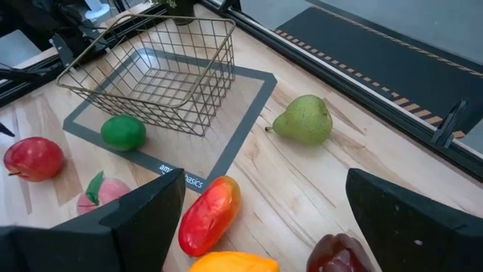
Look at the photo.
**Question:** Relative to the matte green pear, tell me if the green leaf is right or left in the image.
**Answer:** Left.

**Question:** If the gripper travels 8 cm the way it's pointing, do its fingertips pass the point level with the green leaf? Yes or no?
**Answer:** No.

